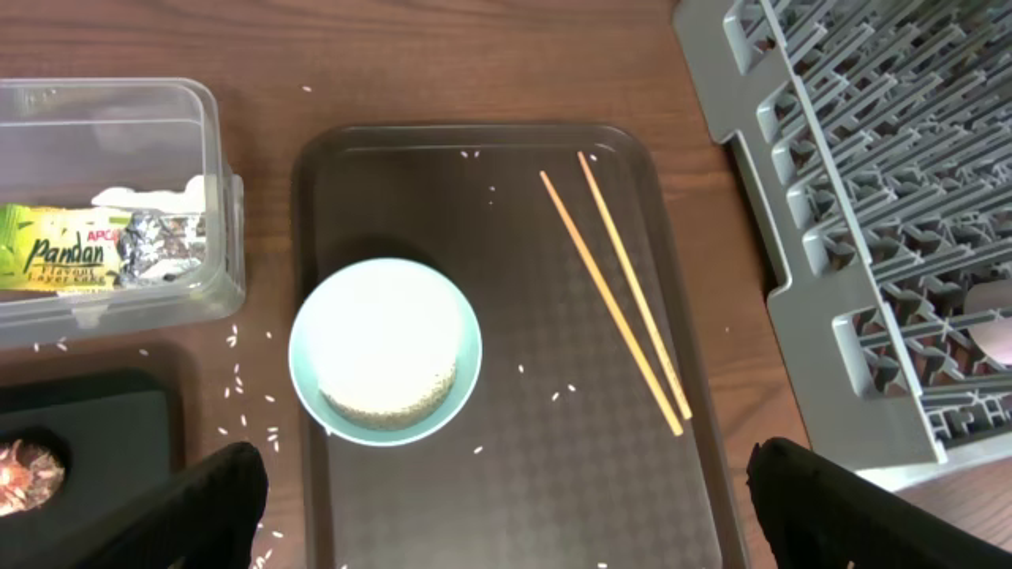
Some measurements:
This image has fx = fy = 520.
If you edit the photo so the light-blue cup and the wrapper trade places, would the light-blue cup then be on the left or right of the wrapper?
A) left
B) right
-> A
If the picture were rotated 90 degrees clockwise, would the wrapper appear above or below the light-blue cup?
A) above
B) below
-> A
